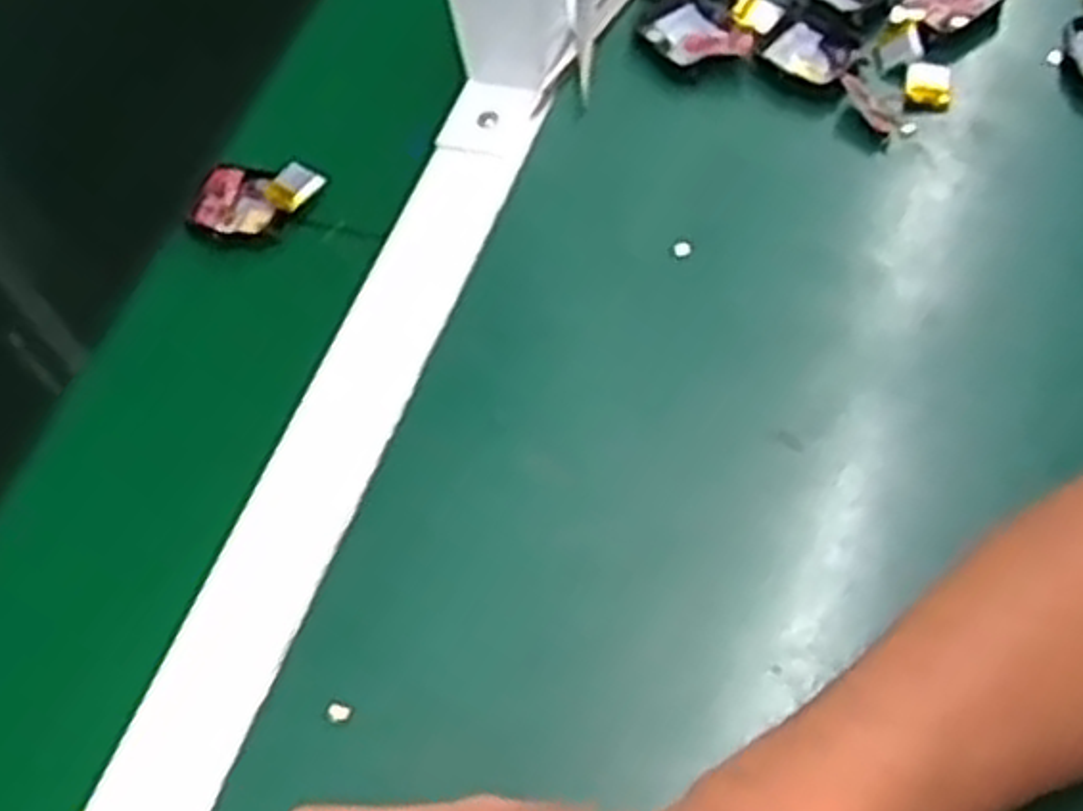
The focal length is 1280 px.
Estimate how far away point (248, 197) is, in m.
0.56
